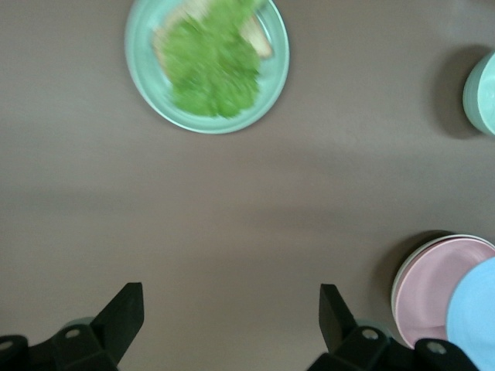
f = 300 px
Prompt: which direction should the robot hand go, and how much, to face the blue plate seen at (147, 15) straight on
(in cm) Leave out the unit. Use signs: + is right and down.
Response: [-11.7, -25.7]

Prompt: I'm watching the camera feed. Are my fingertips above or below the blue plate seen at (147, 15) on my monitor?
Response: Below.

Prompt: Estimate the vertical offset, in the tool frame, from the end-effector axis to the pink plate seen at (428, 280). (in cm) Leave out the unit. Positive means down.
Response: 10.8

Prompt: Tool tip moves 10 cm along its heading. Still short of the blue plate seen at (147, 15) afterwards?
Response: Yes.

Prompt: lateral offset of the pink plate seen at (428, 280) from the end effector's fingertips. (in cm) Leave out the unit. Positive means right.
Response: 29.1

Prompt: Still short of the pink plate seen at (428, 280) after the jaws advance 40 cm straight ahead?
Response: No.

